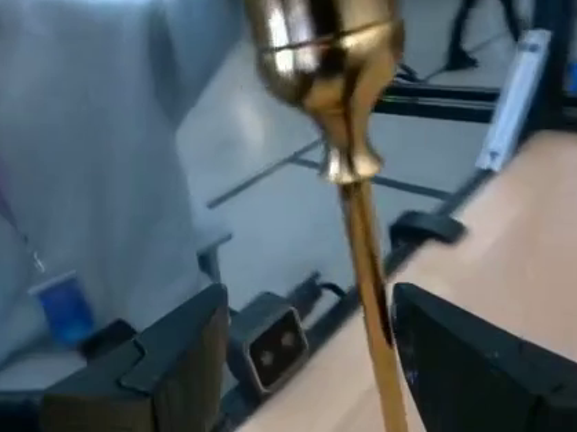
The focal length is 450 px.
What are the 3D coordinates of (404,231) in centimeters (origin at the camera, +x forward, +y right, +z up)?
(40.7, 10.4, -1.5)

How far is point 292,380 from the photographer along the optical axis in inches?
11.37

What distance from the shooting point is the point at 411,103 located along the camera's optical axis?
64.1cm

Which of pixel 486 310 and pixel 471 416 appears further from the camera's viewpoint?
pixel 486 310

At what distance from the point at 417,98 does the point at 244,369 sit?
0.509 metres

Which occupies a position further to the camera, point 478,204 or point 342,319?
point 478,204

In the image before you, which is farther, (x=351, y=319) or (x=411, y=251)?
(x=411, y=251)

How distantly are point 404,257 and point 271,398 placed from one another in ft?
0.548

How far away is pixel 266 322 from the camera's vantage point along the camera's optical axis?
266 millimetres

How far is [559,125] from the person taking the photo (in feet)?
1.686

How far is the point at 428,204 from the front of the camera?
0.447 metres

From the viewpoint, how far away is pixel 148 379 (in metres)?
0.060

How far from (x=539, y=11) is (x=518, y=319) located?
0.335 metres

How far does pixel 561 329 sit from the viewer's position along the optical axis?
0.287m

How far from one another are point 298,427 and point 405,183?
310 millimetres

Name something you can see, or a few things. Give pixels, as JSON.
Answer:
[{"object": "stem", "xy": [369, 292]}]

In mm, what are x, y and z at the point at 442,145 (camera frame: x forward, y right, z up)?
(552, 187, 86)

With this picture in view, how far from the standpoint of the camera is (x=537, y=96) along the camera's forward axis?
1.675 feet
